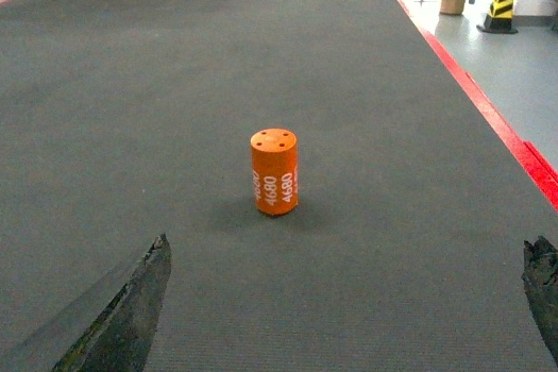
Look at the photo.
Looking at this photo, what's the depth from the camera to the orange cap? 0.403 m
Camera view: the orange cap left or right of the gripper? Left
